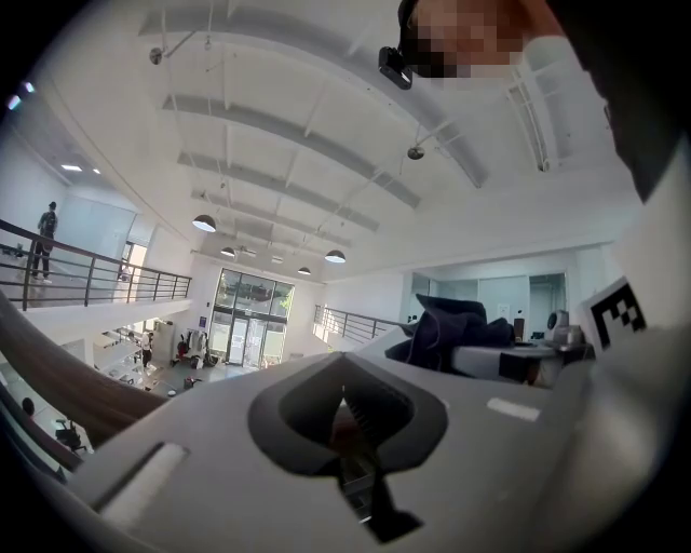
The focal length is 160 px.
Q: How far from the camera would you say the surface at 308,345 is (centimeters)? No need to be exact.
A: The depth is 556 centimeters.
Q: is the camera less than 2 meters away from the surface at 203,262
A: no
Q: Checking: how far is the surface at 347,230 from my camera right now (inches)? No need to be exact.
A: Estimated at 159 inches.
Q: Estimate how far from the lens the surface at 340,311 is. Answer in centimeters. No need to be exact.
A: Around 428 centimeters.
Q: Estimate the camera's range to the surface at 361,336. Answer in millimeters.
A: The depth is 3439 millimeters.
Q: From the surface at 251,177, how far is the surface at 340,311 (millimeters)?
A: My estimate is 3655 millimeters.
